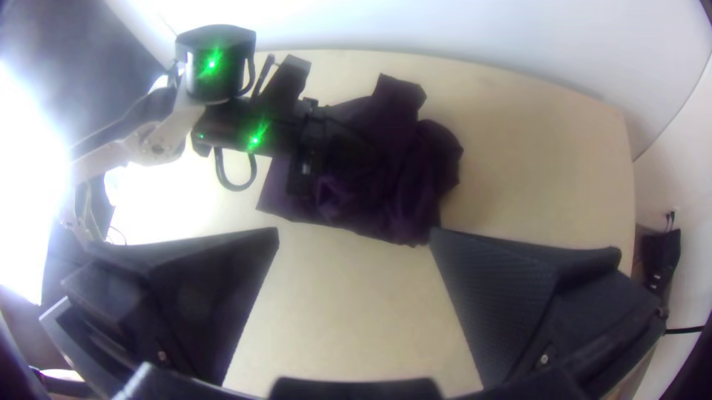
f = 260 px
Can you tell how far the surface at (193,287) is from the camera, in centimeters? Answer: The camera is 4.8cm from the surface at (193,287).
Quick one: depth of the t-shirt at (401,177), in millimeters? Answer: 276mm or so.
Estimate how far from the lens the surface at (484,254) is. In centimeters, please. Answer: That's 6.5cm.
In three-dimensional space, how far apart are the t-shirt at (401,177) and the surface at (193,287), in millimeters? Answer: It comes to 245mm.
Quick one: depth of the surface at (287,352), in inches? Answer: It's 10.9in away.
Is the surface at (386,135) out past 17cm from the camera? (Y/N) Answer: Y
